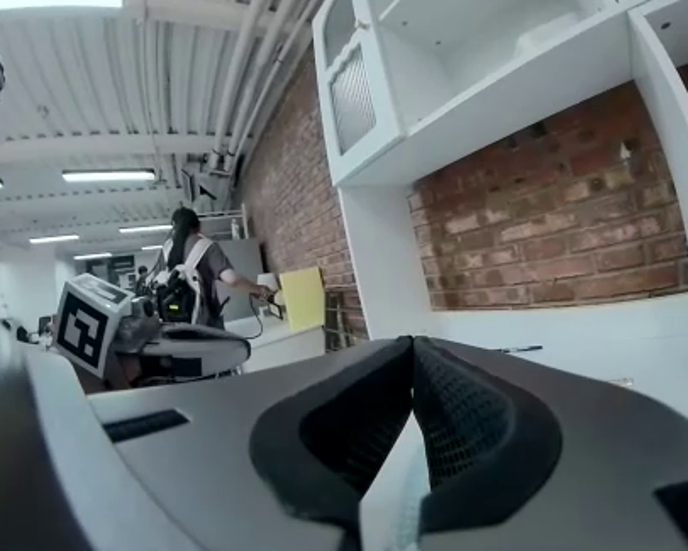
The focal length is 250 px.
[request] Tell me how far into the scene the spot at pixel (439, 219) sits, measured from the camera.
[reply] about 30.4 in
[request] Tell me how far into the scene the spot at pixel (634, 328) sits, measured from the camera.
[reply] about 11.9 in
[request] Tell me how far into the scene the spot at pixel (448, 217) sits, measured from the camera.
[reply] about 29.2 in
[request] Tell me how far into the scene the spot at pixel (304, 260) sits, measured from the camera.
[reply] about 74.4 in
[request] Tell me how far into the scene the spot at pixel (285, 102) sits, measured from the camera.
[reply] about 70.4 in
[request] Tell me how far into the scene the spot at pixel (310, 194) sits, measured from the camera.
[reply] about 62.4 in
